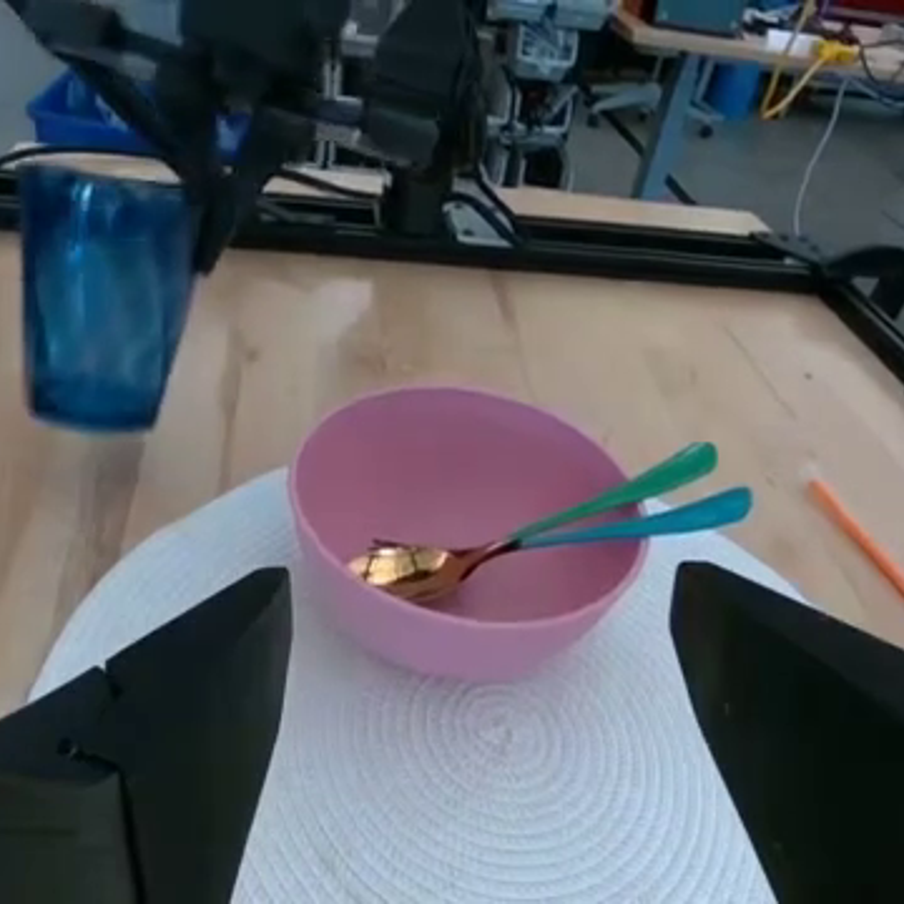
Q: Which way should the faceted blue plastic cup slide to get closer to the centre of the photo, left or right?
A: right
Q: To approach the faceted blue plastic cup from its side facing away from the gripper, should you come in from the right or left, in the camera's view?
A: left
